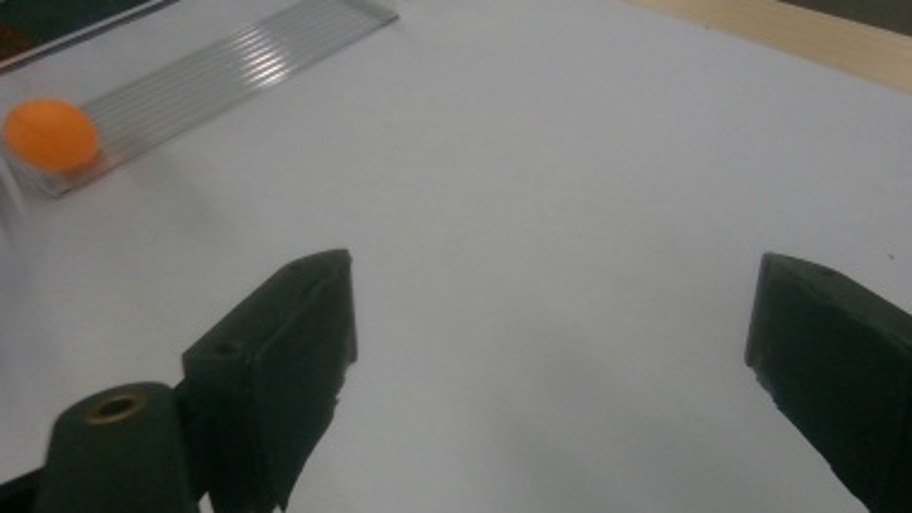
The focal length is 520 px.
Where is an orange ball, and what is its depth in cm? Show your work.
Location: (49, 133)
Opposite edges: (50, 101), (50, 171)
Size in pixels = 171 - 101 = 70 px
Physical size ≈ 3.8 cm
Distance from the camera = focal length × physical size / size in pixels = 520 × 3.8 / 70 = 28.2 cm
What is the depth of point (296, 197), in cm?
27.7
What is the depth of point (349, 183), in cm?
28.0
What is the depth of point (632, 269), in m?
0.227
